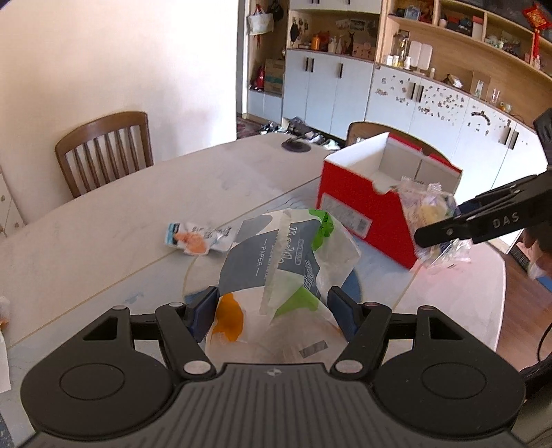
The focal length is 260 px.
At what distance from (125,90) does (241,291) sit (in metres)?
1.20

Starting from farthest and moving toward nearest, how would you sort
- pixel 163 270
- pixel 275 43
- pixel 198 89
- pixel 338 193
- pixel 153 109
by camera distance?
pixel 275 43
pixel 198 89
pixel 153 109
pixel 338 193
pixel 163 270

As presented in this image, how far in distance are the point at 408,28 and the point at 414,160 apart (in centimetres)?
206.5

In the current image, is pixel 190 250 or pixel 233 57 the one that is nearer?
pixel 190 250

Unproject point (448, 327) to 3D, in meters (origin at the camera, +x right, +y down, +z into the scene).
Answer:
(0.062, 0.034, 0.071)

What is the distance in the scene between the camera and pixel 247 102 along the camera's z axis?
3.00 m

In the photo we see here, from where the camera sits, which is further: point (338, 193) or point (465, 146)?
point (465, 146)

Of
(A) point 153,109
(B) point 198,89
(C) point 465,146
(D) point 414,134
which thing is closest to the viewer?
(A) point 153,109

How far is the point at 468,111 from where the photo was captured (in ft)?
4.33

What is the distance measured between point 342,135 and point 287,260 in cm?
242.8

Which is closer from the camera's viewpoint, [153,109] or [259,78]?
[153,109]

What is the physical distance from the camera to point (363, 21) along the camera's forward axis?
1.76 metres

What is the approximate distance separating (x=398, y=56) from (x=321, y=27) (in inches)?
37.89

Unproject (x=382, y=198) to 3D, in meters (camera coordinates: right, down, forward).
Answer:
(0.162, -0.048, 0.358)

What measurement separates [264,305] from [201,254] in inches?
11.24

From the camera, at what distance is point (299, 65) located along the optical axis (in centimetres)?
221.2

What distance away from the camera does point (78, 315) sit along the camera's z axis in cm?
27.3

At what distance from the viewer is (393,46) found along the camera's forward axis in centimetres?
166.0

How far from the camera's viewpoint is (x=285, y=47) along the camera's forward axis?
2.19 meters

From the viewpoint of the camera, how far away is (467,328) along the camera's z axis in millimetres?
287

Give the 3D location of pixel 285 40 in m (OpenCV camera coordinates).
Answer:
(0.129, -2.080, 2.263)

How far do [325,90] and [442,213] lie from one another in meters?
2.38

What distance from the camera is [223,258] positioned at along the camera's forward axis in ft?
1.24
